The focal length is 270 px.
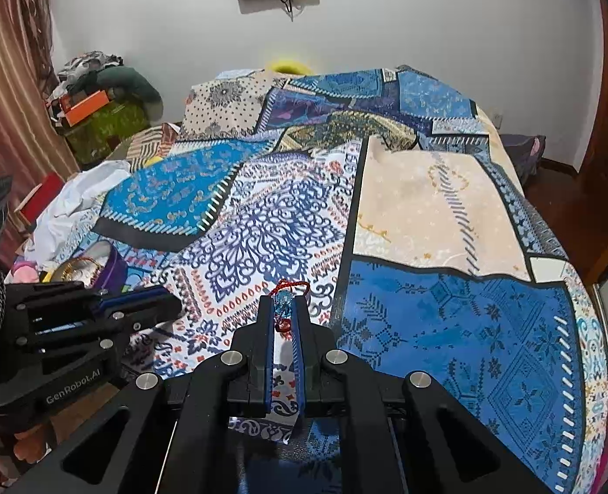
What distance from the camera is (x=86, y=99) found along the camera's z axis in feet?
3.143

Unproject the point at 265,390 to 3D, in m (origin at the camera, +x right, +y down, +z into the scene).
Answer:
(-0.010, 0.041, 0.068)

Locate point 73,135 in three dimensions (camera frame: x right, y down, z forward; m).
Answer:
(-1.420, -0.694, 1.113)

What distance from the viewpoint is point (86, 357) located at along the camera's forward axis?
8.5 centimetres

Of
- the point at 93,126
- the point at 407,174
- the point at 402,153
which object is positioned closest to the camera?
the point at 407,174

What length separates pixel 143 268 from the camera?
0.829 feet

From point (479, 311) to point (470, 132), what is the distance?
0.437m

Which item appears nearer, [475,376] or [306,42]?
[475,376]

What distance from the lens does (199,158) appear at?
0.406m

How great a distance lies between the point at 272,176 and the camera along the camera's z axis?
1.035 ft

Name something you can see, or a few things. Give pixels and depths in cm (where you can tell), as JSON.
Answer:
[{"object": "blue bead", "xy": [284, 299]}, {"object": "orange box", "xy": [85, 107], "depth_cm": 97.5}]

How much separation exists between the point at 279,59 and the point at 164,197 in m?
1.278

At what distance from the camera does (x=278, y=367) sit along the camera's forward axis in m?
0.133

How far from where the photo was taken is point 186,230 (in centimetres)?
28.8

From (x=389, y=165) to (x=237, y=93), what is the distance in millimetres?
487

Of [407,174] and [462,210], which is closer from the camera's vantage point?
[462,210]

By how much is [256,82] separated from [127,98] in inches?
49.55

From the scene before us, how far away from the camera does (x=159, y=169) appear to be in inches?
14.54
